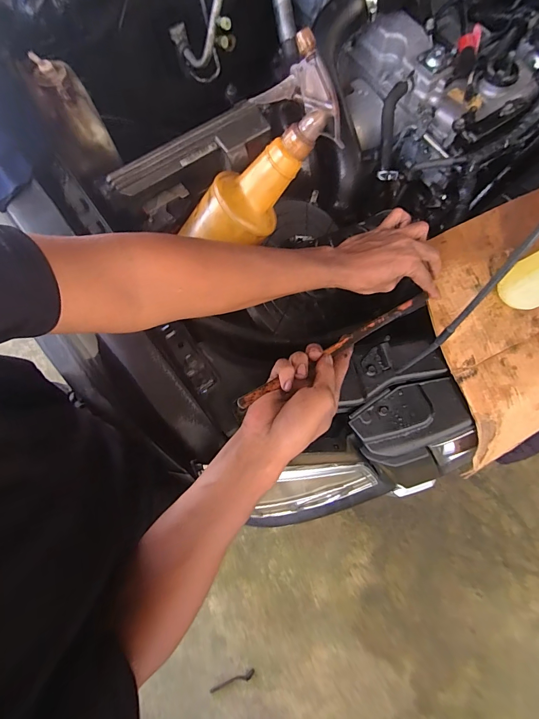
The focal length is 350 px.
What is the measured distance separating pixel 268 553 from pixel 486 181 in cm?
149.1

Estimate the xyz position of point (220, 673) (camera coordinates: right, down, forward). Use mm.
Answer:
(-193, 1249, 1383)

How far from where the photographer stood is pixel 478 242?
1.698 ft

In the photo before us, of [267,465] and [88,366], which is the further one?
[88,366]

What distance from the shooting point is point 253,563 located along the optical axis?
1.471 metres

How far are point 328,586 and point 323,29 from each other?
1750 mm

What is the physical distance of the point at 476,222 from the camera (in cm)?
51.8

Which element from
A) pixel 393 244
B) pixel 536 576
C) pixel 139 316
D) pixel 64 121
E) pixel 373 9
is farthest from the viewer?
pixel 536 576

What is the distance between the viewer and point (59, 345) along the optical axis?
0.542 m

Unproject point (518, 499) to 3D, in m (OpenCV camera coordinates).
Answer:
(1.034, 0.582, 1.446)

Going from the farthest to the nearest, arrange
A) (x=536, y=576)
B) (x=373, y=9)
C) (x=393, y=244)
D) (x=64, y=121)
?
(x=536, y=576), (x=373, y=9), (x=64, y=121), (x=393, y=244)

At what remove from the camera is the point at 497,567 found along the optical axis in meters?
1.442

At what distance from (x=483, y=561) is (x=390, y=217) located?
5.369 ft

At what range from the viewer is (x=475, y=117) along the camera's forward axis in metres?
0.600

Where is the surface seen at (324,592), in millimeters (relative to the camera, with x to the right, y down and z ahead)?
(231, 973, 1456)

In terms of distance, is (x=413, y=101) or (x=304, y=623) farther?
(x=304, y=623)

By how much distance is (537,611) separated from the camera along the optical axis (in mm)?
1328

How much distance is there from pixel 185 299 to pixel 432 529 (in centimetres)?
154.2

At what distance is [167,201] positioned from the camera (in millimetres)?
500

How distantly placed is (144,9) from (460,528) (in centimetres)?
186.0

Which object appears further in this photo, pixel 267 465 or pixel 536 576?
pixel 536 576

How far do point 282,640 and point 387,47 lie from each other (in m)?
1.868

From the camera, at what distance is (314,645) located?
4.516 feet
